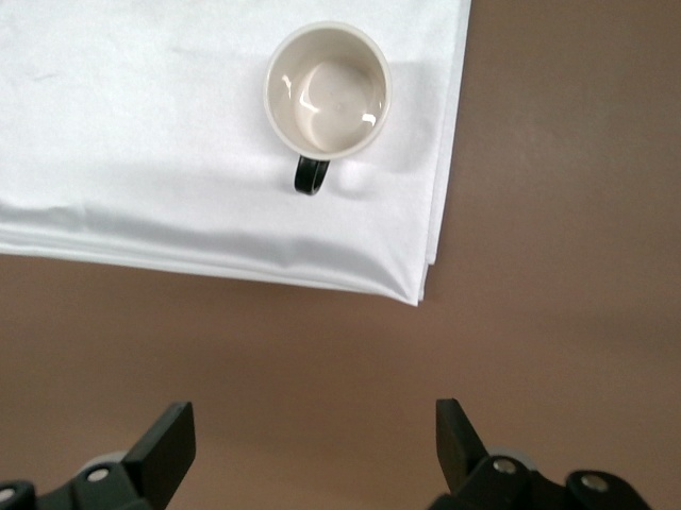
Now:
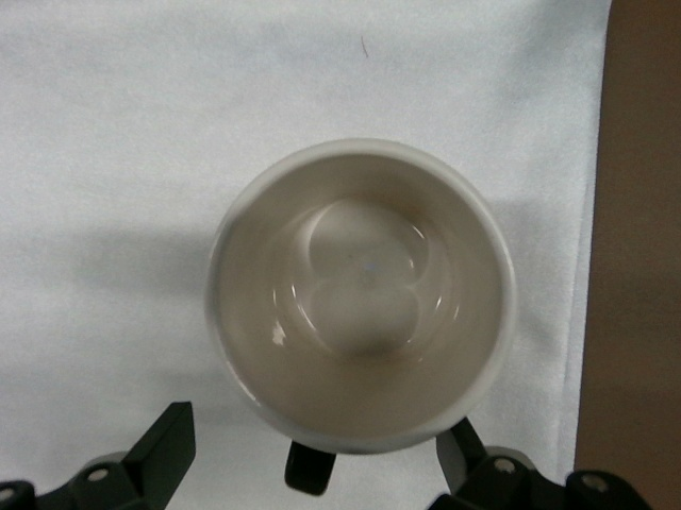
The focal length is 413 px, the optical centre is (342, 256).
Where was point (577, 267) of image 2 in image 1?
[450, 93]
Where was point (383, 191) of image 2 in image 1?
[345, 48]
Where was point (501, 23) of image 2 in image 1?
out of view
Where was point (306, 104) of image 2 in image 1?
out of view
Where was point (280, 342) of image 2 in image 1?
[294, 125]
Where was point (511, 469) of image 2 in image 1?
on the gripper
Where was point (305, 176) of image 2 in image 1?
[305, 38]
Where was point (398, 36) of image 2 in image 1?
out of view
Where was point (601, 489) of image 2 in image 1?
on the gripper
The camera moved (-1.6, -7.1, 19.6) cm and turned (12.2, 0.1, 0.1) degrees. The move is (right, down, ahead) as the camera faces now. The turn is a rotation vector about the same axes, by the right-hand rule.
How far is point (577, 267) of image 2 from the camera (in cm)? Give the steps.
Match in image 1: (450, 93)
Lens distortion: small
With the camera's turn undone = (450, 93) rotated by (-12.2, -0.1, -0.1) degrees = (443, 188)
Parallax in x = 443 - 577 = -134 px
Pixels from centre = 443 - 342 = 101 px
Depth = (focal length * move right - pixels from centre * move ahead) / parallax = (413 * (-1.6) - 101 * 19.6) / (-134) = (-660.8 - 1979.6) / (-134) = -2640.4 / (-134) = 19.7 cm
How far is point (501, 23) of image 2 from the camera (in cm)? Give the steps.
Match in image 1: out of view, so can't triangulate
Depth by eye ~ 19.9 cm
